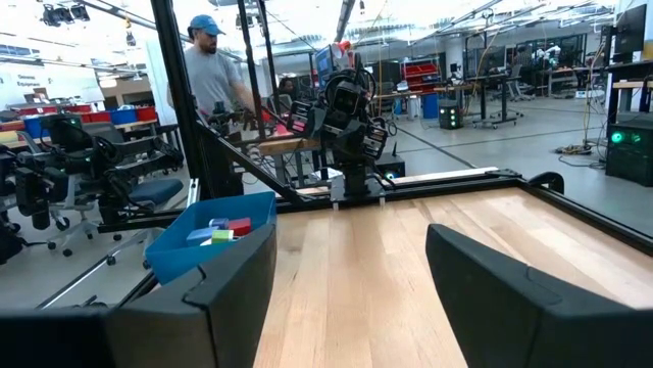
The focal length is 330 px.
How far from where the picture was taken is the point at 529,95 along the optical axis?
5957 mm

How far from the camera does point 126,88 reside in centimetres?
475.0

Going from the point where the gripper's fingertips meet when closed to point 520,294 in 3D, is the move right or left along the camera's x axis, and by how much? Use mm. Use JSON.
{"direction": "right", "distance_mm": 27}

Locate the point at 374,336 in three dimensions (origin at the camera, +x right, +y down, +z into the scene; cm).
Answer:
(5.5, 16.9, 36.1)

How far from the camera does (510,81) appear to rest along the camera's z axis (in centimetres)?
588.1

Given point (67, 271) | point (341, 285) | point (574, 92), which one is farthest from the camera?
point (574, 92)

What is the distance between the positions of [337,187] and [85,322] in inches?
31.38

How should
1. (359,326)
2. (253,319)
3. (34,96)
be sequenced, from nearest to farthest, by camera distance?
(253,319) → (359,326) → (34,96)

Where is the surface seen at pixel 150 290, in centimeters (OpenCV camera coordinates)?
(-27.8, 17.4, 52.5)

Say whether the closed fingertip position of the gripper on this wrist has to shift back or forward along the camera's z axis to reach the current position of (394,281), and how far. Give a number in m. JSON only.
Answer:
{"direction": "forward", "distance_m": 0.349}

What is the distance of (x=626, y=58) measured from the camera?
3392 mm

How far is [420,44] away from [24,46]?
18.641 feet

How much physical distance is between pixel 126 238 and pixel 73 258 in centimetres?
41.2

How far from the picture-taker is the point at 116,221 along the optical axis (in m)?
0.818

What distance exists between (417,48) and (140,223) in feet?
18.996

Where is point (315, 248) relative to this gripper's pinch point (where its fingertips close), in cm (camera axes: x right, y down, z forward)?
(-2.7, 10.0, 47.5)

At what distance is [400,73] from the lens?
5812 millimetres

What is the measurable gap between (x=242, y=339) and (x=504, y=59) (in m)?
6.843

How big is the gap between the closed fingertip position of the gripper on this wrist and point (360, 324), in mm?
311

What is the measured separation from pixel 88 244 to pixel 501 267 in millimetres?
3817

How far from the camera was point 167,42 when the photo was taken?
69.3 centimetres

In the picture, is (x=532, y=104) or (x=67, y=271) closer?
(x=67, y=271)

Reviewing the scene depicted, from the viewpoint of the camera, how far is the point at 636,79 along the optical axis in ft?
10.205

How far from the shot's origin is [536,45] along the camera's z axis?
5.548 metres

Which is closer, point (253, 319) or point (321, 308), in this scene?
point (253, 319)

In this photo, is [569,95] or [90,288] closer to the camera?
[90,288]

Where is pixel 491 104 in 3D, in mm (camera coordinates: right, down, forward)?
(3087, -1426, 6129)
